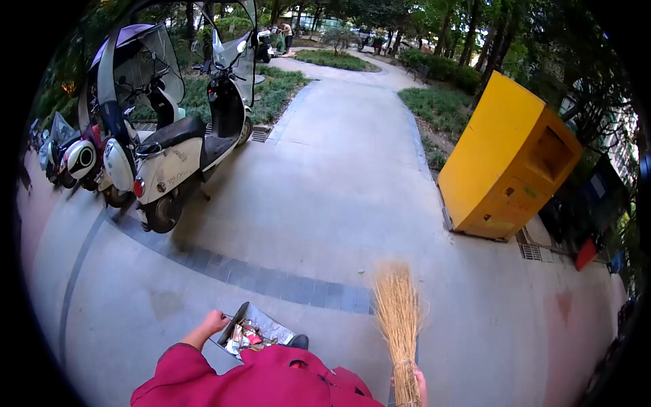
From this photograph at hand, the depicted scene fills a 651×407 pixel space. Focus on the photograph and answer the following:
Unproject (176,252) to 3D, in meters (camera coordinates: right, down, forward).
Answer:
(-1.197, 0.374, 1.206)

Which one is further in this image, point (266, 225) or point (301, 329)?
point (266, 225)

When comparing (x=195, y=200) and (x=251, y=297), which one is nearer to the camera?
(x=251, y=297)

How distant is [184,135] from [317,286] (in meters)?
1.353

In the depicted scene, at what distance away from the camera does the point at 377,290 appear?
0.872 m

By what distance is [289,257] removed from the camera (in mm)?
1437

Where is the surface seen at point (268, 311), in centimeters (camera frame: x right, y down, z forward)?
(-41.1, 66.2, 111.0)

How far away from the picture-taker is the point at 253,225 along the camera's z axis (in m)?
1.531

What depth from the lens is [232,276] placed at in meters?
1.225

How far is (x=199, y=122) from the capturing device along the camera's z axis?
1.220 metres

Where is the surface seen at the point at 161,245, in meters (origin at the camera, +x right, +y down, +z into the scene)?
(-1.366, 0.328, 1.191)

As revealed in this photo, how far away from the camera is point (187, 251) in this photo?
1.237m

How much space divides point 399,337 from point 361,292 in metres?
0.765

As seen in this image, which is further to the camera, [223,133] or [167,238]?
[223,133]

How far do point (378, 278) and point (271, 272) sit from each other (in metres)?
0.757

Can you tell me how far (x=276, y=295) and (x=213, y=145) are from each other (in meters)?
1.435

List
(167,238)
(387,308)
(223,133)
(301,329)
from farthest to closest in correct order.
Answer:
(223,133) → (167,238) → (301,329) → (387,308)

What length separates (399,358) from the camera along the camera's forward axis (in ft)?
1.586

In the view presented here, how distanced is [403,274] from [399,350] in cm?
51.0

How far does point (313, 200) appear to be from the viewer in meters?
1.780

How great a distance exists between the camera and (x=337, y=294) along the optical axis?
4.272ft

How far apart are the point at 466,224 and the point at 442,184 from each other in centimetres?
55.8

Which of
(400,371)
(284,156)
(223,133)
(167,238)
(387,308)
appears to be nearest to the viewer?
(400,371)
